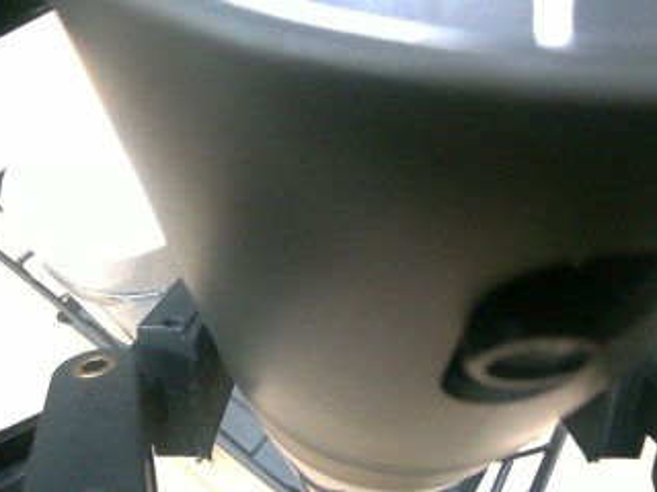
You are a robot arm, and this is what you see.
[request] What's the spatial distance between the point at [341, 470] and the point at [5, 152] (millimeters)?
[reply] Roughly 372 mm.
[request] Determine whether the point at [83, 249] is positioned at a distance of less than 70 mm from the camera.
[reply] No.
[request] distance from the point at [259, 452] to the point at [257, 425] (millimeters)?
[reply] Roughly 13 mm.
